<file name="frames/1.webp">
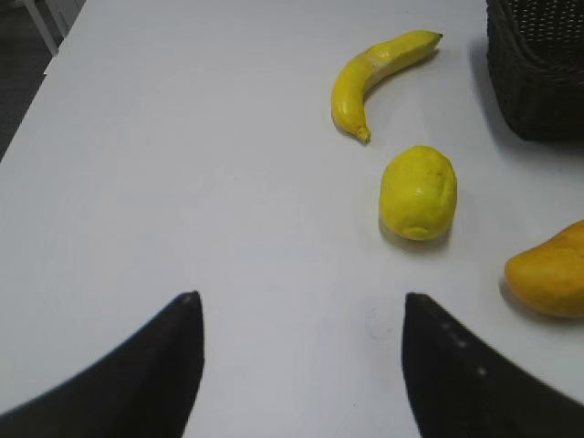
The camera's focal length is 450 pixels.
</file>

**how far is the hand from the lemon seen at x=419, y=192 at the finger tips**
270 mm

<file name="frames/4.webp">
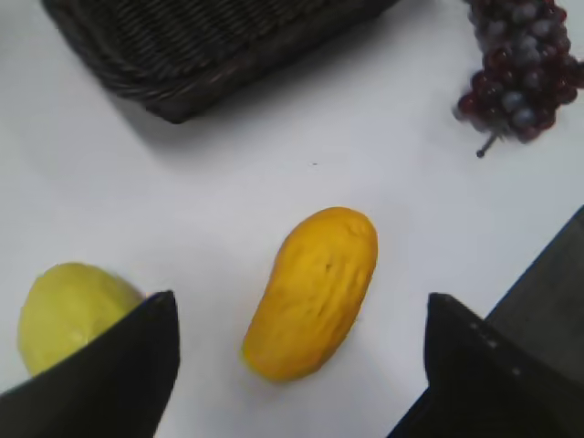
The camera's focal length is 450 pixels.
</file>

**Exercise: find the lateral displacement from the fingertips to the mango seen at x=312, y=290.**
right: 7 mm

